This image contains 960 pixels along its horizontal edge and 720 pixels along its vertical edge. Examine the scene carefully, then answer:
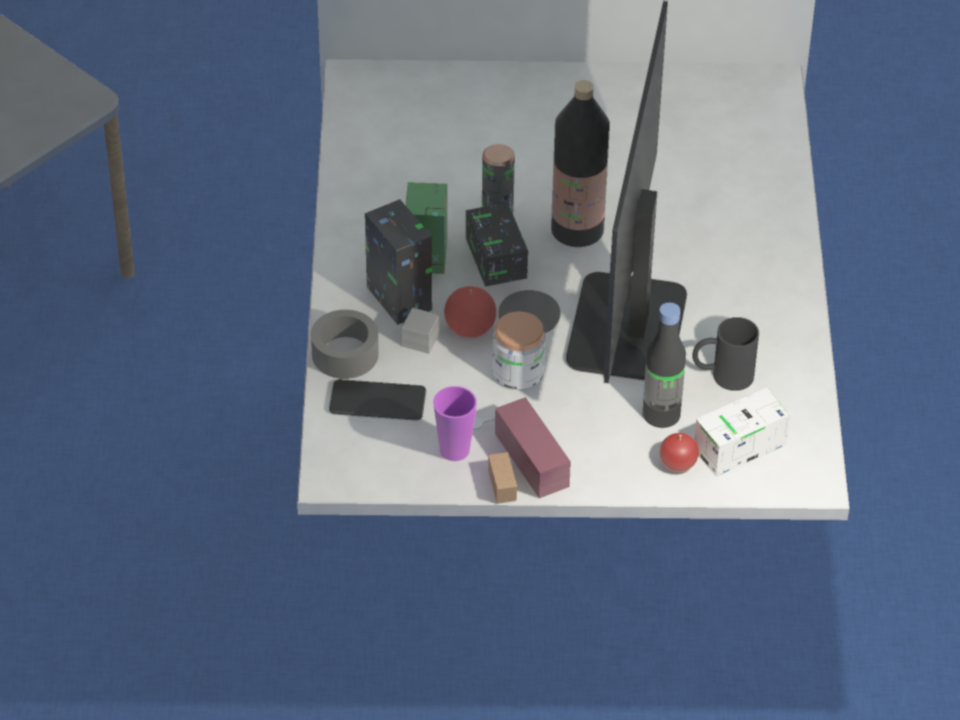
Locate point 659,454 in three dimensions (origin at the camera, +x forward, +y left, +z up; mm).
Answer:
(4421, -273, -144)

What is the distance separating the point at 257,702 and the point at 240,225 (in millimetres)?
1210

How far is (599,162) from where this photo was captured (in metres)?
4.646

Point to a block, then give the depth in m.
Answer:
(420,330), 4.572 m

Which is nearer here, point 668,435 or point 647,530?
point 668,435

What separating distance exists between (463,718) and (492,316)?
86.6 cm

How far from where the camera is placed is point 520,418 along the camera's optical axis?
4.428m

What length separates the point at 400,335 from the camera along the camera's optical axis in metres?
4.628

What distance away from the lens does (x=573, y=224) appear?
4732 millimetres

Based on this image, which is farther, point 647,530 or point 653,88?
point 647,530

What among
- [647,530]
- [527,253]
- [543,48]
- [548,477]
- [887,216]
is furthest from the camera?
[887,216]

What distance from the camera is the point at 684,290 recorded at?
15.383 ft

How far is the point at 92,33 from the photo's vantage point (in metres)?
6.361

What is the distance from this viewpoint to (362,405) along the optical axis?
14.805 feet

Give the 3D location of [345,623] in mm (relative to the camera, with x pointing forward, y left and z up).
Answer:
(5245, 242, -475)

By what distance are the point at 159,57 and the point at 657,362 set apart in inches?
88.14

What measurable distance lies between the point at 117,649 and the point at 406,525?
589mm

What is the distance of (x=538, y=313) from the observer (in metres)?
4.659
